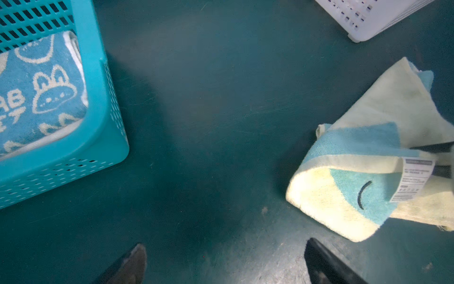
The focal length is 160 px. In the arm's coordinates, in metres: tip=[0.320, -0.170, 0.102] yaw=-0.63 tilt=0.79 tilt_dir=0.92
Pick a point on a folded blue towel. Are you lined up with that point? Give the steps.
Folded blue towel: pixel (37, 98)
Where the gripper would land if it went straight down: (221, 226)
Gap right in the picture ≈ -0.204 m
Gap up in the picture ≈ 0.129 m
Picture right, in the arm's axes = (cos(yaw), sin(yaw)) = (cos(-0.63), sin(-0.63)) = (0.808, -0.589)
Picture up, in the arm's axes = (-sin(yaw), cos(yaw)) = (0.589, 0.808)
Move = gap right × picture right + gap up × picture up = -0.204 × (0.808, -0.589) + 0.129 × (0.589, 0.808) = (-0.089, 0.224) m
Goal = tip + move = (0.320, -0.170) + (-0.089, 0.224) = (0.231, 0.054) m
Distance to move = √((-0.089)² + 0.224²) = 0.241 m
Lined up (within 0.02 m)? 0.241 ≥ 0.02, so no
